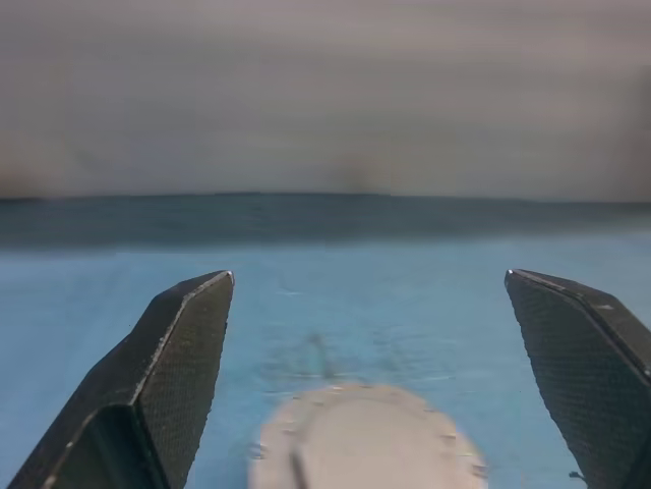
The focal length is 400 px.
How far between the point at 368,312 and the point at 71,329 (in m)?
0.239

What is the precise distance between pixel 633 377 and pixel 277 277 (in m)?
0.359

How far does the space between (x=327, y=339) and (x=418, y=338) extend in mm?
74

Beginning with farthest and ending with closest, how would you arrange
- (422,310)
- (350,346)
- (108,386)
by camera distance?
(422,310) → (350,346) → (108,386)

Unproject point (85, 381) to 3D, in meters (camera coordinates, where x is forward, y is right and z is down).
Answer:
(0.062, -0.038, 0.021)

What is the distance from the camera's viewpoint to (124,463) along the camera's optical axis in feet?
0.199

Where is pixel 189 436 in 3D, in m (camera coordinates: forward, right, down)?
(0.075, -0.026, 0.036)

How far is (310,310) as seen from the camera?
0.354m

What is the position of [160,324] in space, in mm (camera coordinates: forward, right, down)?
(71, -29, 14)

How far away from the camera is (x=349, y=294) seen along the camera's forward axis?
1.256 feet

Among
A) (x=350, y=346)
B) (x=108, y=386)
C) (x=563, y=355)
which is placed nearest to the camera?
(x=108, y=386)

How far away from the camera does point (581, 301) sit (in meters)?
0.075

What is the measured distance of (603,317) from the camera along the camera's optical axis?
70 mm

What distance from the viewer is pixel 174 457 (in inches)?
2.69

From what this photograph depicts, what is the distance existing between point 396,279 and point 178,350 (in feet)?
1.188

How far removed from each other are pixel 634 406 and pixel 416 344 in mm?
260

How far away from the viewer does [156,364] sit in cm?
6.4

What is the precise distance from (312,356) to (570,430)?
0.752ft

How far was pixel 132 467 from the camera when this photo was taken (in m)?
0.062

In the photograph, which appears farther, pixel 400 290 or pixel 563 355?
pixel 400 290

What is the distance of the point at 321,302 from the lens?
0.368m

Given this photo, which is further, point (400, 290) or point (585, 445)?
point (400, 290)
